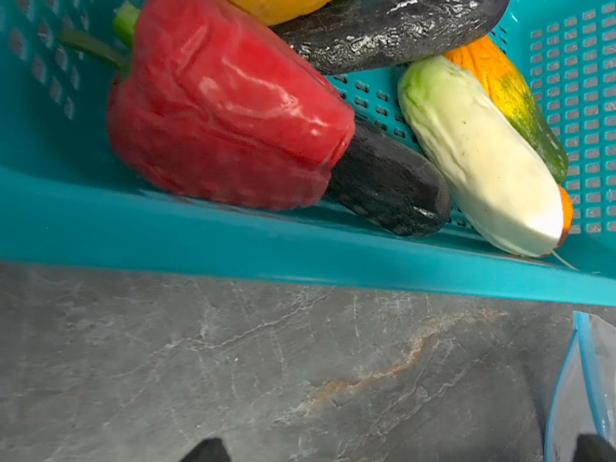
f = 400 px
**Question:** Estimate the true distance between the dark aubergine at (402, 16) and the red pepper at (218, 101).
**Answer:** Roughly 125 mm in a straight line.

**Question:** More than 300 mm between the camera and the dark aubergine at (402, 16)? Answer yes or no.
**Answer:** no

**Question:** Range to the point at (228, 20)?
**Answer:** 116 mm.

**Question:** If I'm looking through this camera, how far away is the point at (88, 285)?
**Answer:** 174 mm.

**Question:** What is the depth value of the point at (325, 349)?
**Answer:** 214 mm or so.

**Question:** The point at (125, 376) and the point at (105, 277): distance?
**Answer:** Approximately 37 mm.

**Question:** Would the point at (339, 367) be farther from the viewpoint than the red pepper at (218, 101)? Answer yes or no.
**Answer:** yes

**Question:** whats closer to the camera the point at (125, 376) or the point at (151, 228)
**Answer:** The point at (151, 228) is the nearer one.

